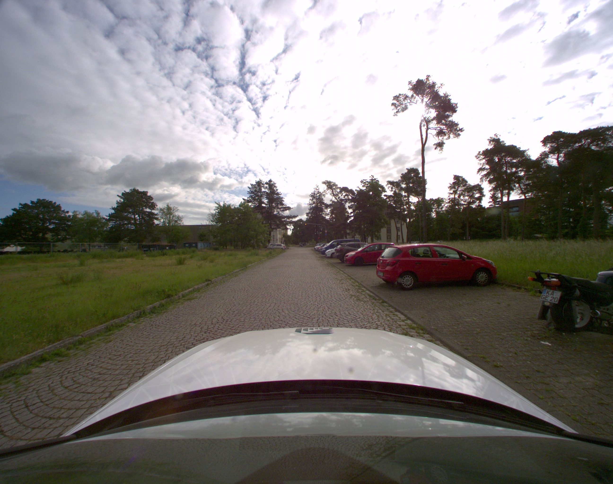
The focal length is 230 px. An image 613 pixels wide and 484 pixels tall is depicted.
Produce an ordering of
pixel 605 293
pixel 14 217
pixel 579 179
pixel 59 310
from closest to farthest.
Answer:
pixel 605 293
pixel 59 310
pixel 579 179
pixel 14 217

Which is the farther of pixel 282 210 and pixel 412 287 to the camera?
pixel 282 210

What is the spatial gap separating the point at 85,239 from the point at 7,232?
1638 centimetres

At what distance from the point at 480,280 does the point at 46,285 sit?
16.0 metres

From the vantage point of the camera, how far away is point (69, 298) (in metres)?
6.41

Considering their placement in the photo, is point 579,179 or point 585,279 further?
point 579,179

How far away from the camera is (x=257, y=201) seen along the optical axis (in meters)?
65.8

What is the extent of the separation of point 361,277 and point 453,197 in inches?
3077

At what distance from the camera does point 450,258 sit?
7.53 metres

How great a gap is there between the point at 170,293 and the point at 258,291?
2600 mm

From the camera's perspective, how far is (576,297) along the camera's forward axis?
3.68 m

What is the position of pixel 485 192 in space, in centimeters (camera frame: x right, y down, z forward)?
(5017, -1356, 6586)

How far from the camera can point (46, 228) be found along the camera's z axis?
66946 millimetres

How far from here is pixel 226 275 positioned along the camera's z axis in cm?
1164

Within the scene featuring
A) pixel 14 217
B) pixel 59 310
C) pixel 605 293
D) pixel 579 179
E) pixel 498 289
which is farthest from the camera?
pixel 14 217

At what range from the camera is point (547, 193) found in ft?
173

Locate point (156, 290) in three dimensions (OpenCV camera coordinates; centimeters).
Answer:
(-469, 148, 696)

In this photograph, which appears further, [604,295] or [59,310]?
[59,310]

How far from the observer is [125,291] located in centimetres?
681

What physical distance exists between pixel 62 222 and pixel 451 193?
4820 inches

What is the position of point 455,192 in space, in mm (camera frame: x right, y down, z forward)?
(44719, -14849, 70802)

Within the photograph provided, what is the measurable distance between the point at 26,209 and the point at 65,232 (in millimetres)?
10101

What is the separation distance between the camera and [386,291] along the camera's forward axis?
24.0 feet
